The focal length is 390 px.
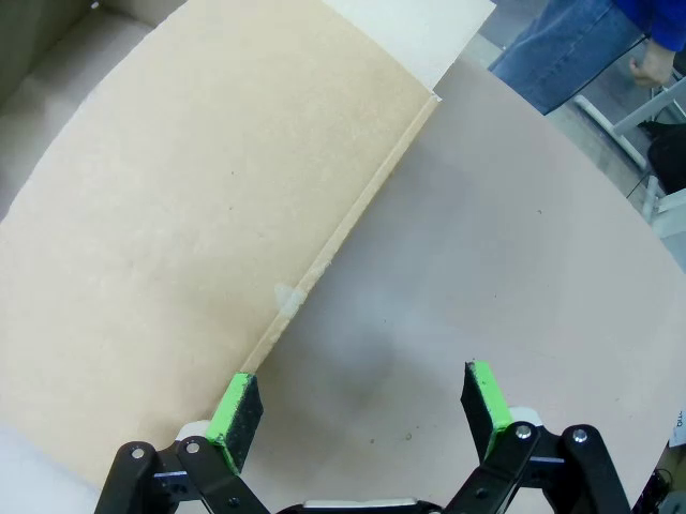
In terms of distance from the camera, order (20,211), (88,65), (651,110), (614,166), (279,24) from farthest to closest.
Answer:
(614,166) > (651,110) > (88,65) > (279,24) > (20,211)

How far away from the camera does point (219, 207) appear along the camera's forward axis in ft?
0.474

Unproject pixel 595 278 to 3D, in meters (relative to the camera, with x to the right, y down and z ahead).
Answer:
(0.223, 0.012, 0.296)

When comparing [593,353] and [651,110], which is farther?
[651,110]

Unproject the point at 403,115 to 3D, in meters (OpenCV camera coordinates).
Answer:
(0.028, -0.071, 0.172)

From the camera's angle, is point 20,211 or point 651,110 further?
point 651,110

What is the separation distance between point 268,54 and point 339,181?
0.216 ft

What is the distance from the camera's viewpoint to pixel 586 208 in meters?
0.306

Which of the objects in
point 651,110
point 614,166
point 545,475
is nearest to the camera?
point 545,475

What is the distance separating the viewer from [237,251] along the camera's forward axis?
147 millimetres

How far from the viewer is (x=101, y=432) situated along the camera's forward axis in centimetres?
12.7

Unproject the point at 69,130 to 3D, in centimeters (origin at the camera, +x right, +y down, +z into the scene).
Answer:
(-11.2, -5.5, 12.3)

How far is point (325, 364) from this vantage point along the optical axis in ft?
0.842

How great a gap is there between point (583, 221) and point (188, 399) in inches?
13.23

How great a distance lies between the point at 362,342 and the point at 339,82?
0.169 meters

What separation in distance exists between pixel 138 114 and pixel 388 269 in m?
0.191

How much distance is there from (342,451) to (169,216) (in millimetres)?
195

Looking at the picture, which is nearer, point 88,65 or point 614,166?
point 88,65

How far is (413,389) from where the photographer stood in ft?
0.857

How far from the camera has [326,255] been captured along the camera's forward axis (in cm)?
15.9

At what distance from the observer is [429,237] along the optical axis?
0.919ft

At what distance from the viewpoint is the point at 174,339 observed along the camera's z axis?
138mm

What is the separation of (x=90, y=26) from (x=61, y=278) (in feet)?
1.020
